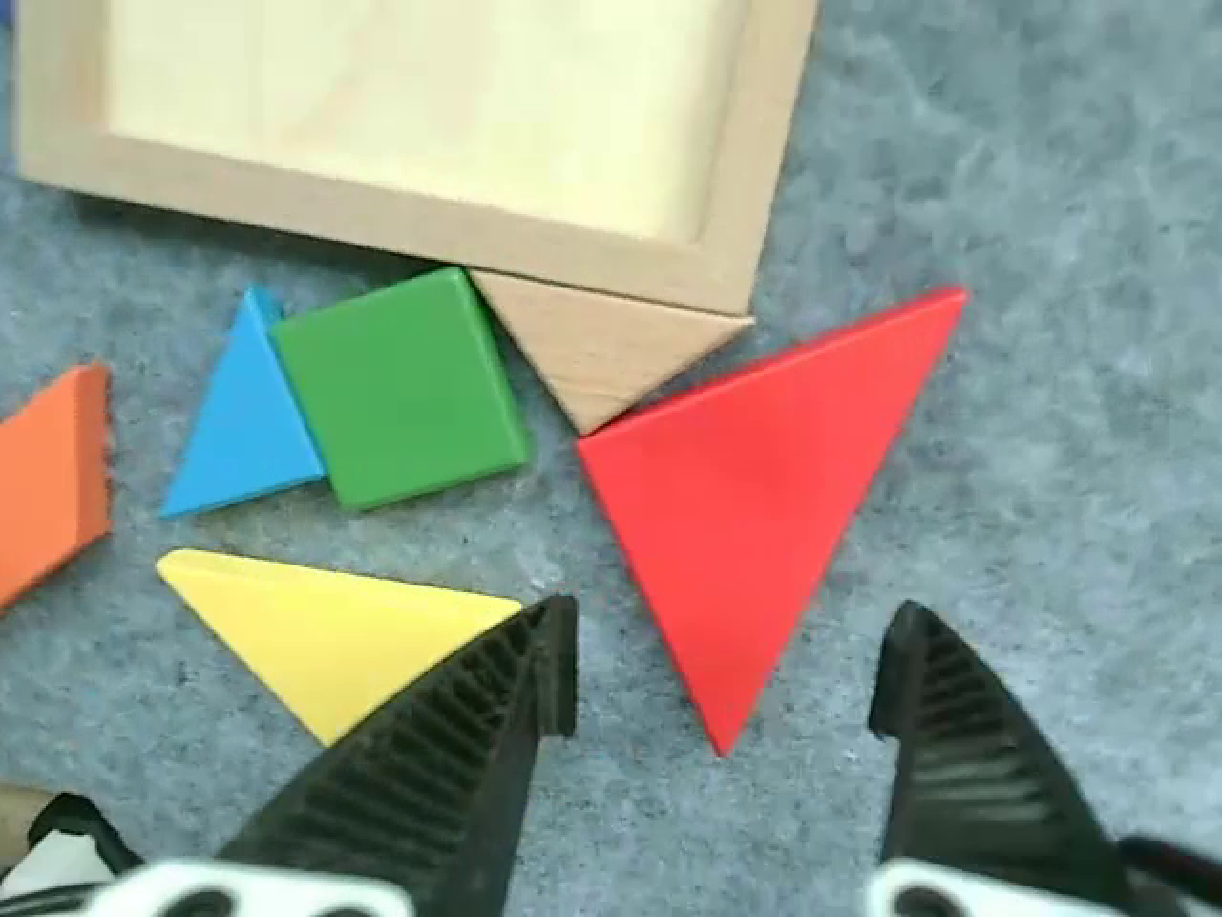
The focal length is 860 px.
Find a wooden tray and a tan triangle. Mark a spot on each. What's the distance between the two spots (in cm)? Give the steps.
Wooden tray: at (751, 153), depth ≈ 12.8 cm
Tan triangle: at (610, 342), depth ≈ 14.2 cm
Difference across the image ≈ 3.4 cm
Depth difference = 14.2 − 12.8 = 1.4 cm
Total distance = √(difference across the image² + depth difference²) = √(3.4² + 1.4²) = 3.7 cm
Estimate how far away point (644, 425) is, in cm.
14.4
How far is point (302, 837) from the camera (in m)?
0.081
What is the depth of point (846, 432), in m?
0.141
